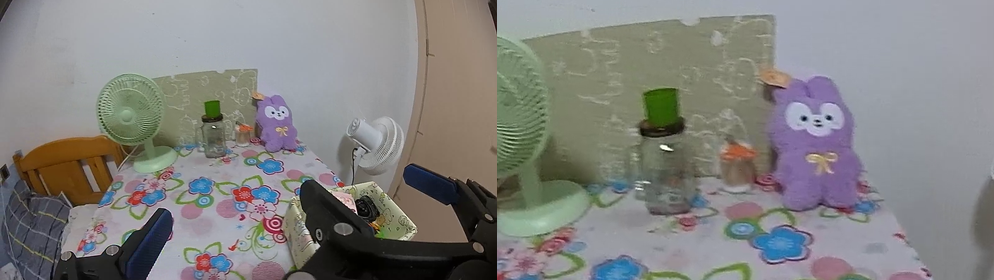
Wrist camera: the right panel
Question: I'm curious how wide the purple plush rabbit near x=816, y=144 is.
A. 3.5 inches
B. 5.0 inches
C. 2.4 inches
Answer: B. 5.0 inches

Question: Distance from camera: which is greater, the patterned green board near x=656, y=70 or the table near x=663, y=254?
A. the table
B. the patterned green board
Answer: B. the patterned green board

Question: How far off is the purple plush rabbit near x=816, y=144 from whoever took this picture?
A. 11.5 inches
B. 120.7 inches
C. 55.2 inches
D. 25.2 inches
Answer: D. 25.2 inches

